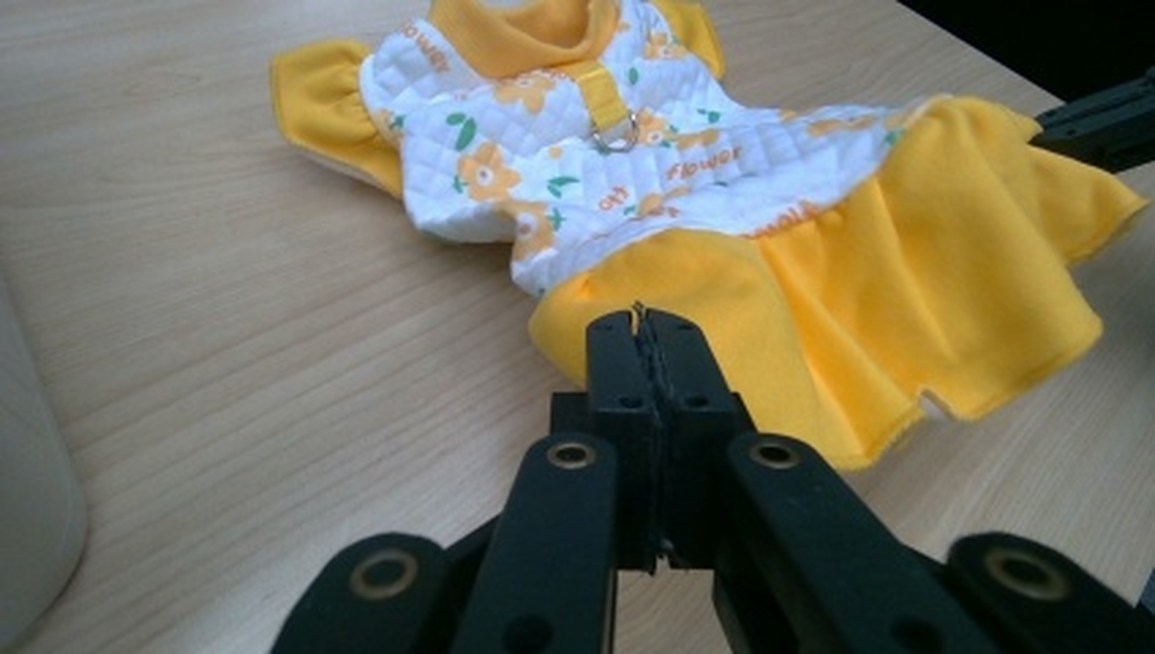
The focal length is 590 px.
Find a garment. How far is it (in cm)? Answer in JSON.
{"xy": [859, 235], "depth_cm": 16.9}
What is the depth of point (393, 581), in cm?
5.7
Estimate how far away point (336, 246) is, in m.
0.237
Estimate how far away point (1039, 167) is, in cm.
18.6
